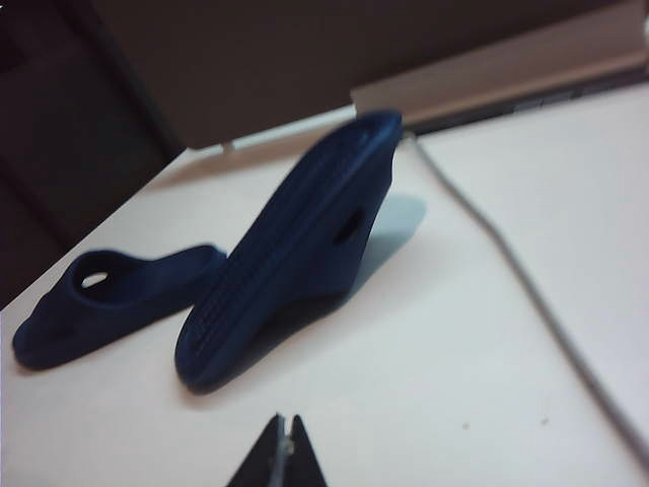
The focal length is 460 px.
Determine the distance from the surface at (192, 146) to the overturned slipper at (289, 255). Roughly is fine. Reply in plain English. ~68 centimeters
Please tell me the depth of the overturned slipper at (289, 255) as seen from the camera. Roughly is fine. Reply in plain English. 34 centimeters from the camera.
Tell me the distance from the viewpoint to the surface at (73, 301). Roughly is fine. Reply in plain English. Estimated at 49 centimeters.
Okay, the surface at (159, 260) versus the surface at (71, 77): which one's closer to the camera? Reply in plain English. The surface at (159, 260), by the look of it.
Range to the surface at (192, 146)? Roughly is fine. Reply in plain English. About 95 centimeters.
